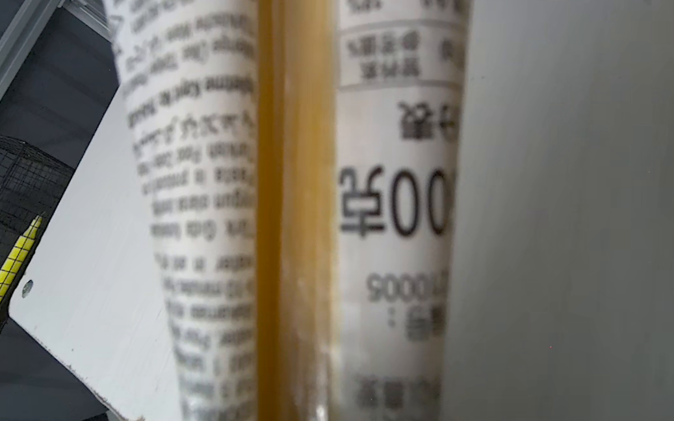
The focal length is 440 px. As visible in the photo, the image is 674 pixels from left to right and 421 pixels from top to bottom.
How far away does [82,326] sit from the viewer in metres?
0.245

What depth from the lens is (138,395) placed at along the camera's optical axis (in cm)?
19.8

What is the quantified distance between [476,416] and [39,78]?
28.01 inches

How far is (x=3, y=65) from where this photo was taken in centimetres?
56.2

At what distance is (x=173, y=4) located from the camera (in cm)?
5.8

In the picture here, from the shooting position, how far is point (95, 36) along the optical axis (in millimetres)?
656

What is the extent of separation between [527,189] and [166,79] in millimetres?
112

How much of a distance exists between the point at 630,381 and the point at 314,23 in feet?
0.345

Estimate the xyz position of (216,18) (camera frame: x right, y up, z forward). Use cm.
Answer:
(-1.7, 2.5, 5.8)

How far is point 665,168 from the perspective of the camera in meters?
0.118

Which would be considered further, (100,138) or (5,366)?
(5,366)

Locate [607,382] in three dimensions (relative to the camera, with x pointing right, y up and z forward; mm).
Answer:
(64, -38, 110)

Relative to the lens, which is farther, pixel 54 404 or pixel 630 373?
pixel 54 404

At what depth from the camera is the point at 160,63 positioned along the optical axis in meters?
0.061

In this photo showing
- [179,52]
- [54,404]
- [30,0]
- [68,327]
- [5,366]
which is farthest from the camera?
[54,404]

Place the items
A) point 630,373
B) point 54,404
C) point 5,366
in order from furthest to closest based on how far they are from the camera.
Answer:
point 54,404, point 5,366, point 630,373

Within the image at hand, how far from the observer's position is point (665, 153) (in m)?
0.119

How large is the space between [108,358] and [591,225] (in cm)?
21.9

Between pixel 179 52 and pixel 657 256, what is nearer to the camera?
pixel 179 52

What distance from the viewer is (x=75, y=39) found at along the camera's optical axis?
0.634 metres

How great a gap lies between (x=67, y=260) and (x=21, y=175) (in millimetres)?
403

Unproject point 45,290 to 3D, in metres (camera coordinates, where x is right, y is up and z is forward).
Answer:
(-0.193, -0.048, 0.285)

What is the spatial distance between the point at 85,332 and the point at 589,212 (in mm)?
247
